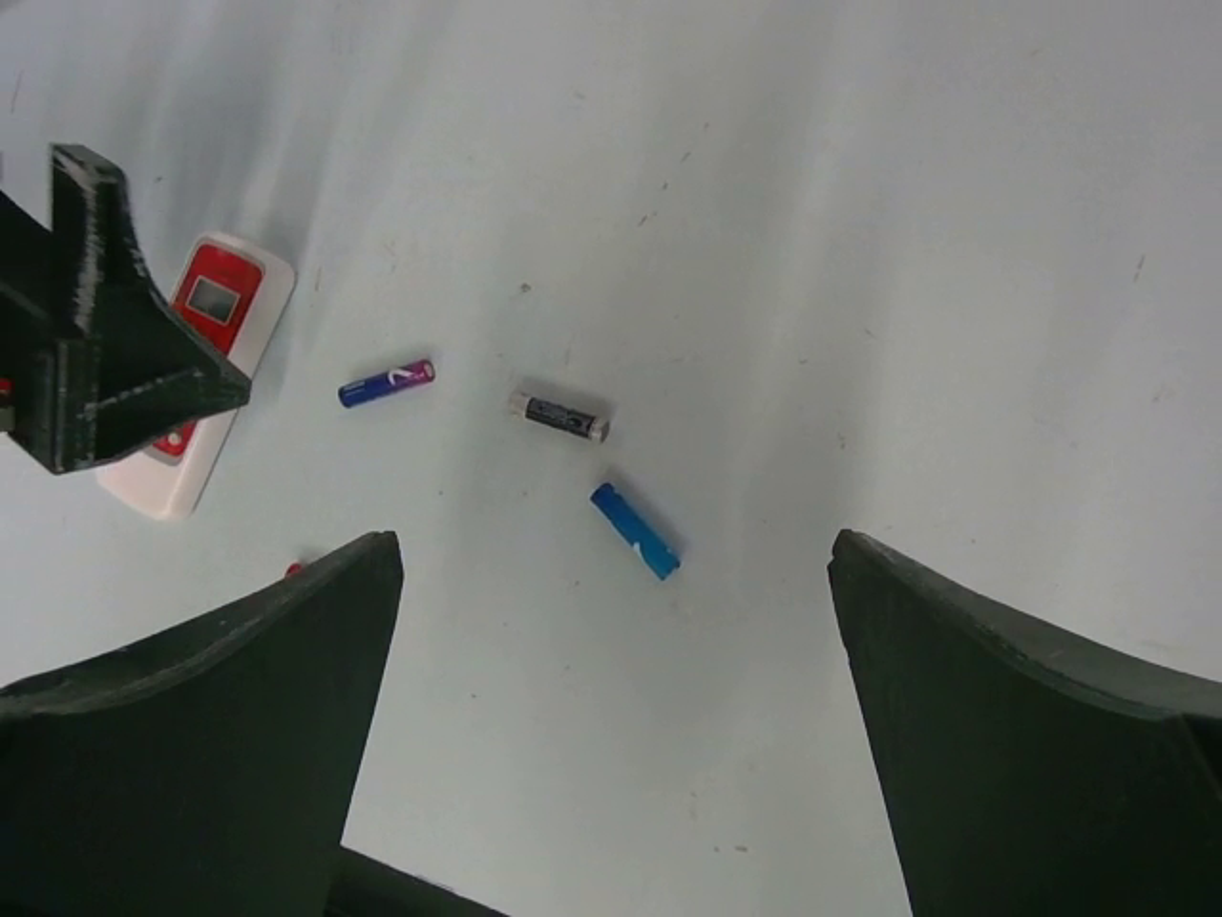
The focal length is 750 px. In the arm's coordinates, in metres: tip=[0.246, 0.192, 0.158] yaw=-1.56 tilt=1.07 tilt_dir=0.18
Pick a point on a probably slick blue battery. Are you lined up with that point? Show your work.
Probably slick blue battery: pixel (634, 530)
Where the gripper would land, going straight down: (726, 564)
Error right in the picture: about -0.033 m
Error up in the picture: about 0.012 m
Picture right, in the arm's axes = (cos(yaw), sin(yaw)) = (cos(-1.56), sin(-1.56)) = (0.011, -1.000)
Picture up, in the arm's axes = (-sin(yaw), cos(yaw)) = (1.000, 0.011)
Move = error right * picture right + error up * picture up = -0.033 * (0.011, -1.000) + 0.012 * (1.000, 0.011) = (0.012, 0.033) m
Target = tip + move = (0.246, 0.192) + (0.012, 0.033) = (0.258, 0.225) m
Length of the move = sqrt(0.012^2 + 0.033^2) = 0.035 m
Lined up (within 0.02 m)? 0.035 >= 0.02, so no
